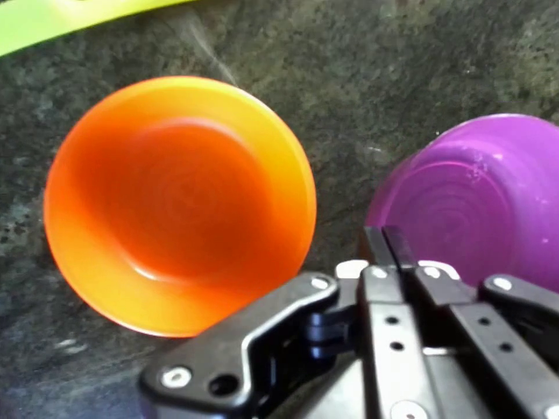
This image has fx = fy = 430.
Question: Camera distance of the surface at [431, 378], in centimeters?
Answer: Around 7.5 centimeters

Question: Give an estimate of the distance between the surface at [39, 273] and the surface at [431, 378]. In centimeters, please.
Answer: Around 22.7 centimeters

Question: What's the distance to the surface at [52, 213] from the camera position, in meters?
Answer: Around 0.186 meters

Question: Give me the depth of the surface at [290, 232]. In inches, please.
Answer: Around 8.7 inches

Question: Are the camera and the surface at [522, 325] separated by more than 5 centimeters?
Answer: Yes

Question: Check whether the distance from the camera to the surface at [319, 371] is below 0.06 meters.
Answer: No

